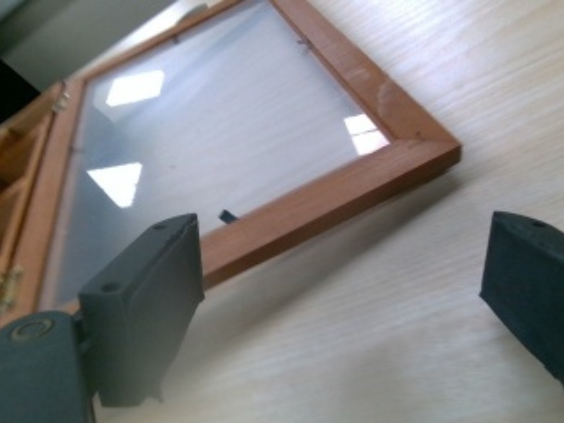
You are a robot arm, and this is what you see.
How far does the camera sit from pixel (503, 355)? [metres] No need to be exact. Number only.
0.11
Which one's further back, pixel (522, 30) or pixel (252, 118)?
pixel (252, 118)
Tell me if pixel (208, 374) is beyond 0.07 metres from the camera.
Yes.
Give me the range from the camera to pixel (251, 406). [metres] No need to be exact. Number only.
0.14
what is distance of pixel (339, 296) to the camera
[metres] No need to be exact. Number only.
0.14
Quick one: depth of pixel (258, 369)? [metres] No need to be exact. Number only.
0.15
